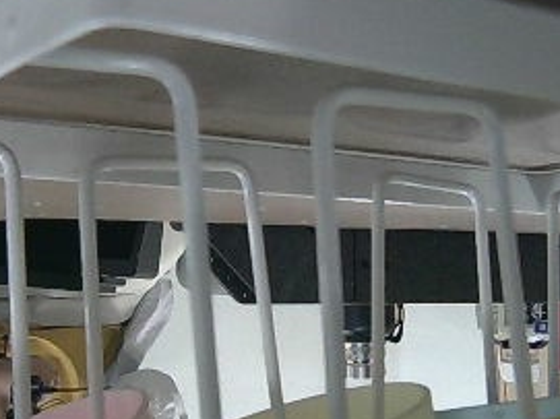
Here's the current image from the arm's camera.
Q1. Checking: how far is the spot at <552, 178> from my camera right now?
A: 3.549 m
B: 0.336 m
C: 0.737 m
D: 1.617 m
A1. B

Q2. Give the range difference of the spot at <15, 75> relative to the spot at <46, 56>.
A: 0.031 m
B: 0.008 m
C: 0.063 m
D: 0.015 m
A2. C

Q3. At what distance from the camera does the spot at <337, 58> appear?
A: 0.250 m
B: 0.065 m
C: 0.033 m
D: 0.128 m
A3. D

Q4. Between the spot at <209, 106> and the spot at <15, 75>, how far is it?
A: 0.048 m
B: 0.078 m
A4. A

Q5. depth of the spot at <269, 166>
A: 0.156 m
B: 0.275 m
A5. B

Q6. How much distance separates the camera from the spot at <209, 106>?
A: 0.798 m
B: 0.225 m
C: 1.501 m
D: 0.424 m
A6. B

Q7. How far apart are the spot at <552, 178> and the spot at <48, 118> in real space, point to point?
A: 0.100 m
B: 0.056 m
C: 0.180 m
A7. C

